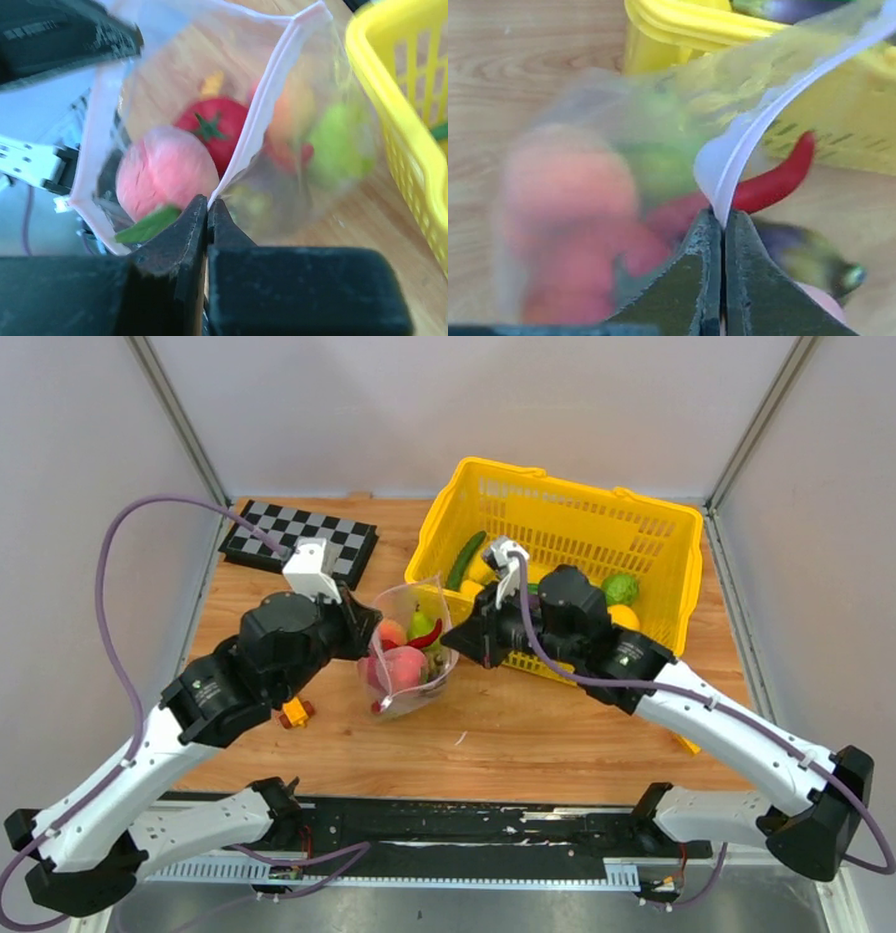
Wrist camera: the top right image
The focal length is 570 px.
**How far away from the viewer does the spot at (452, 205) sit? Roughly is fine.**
Depth: 44 cm.

